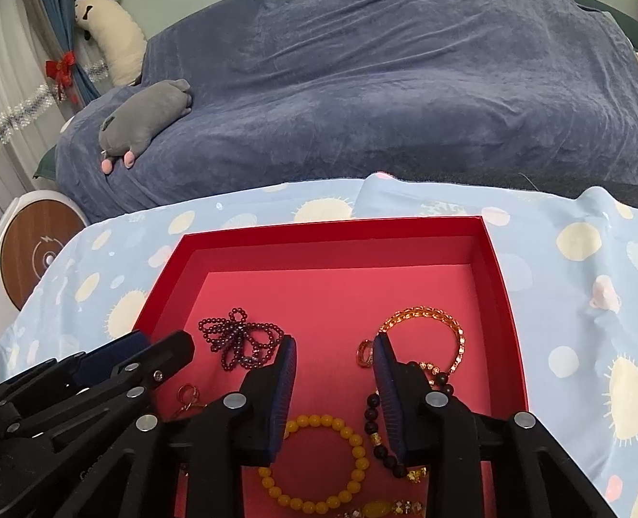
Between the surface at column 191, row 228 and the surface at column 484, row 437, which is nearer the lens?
Going with the surface at column 484, row 437.

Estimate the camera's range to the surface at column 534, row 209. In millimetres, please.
About 235 mm from the camera.

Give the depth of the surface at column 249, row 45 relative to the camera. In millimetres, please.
Approximately 950 mm.

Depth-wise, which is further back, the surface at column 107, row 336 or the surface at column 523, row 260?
The surface at column 107, row 336 is deeper.

